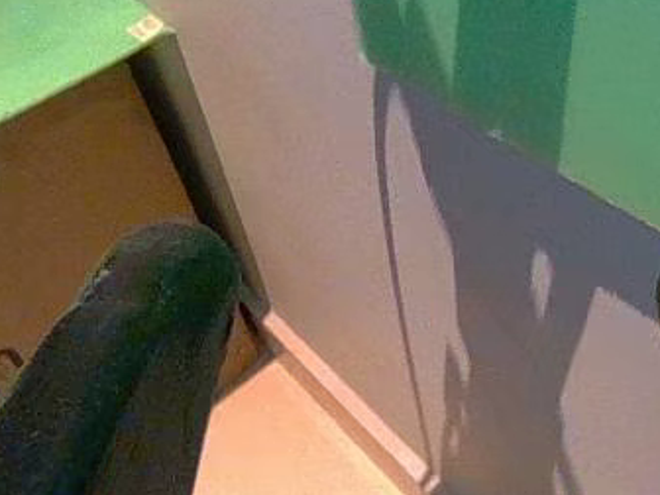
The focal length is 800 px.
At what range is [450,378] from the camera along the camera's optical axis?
1.755 feet

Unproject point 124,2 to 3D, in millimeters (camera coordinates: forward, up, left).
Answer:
(673, 205, 171)

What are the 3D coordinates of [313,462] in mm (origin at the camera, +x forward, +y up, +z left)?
(943, -250, 18)

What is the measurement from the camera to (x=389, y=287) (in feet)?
1.744

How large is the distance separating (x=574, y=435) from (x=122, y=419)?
0.393 m

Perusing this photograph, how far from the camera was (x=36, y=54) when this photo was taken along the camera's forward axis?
2.141ft

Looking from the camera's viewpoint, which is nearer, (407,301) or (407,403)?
(407,301)

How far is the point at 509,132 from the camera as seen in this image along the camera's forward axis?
279 mm

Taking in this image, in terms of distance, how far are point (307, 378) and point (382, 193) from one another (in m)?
0.474

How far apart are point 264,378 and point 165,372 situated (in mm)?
948

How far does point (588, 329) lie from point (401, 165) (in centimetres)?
12.9

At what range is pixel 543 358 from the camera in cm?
39.9

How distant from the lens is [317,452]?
94.8cm

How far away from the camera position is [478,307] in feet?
1.415

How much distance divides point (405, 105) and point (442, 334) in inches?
7.31

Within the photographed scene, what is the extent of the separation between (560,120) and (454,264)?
180mm

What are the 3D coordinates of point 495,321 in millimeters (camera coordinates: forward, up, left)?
(422, -39, -89)

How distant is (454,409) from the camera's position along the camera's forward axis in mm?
564

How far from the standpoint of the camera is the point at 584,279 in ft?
1.052
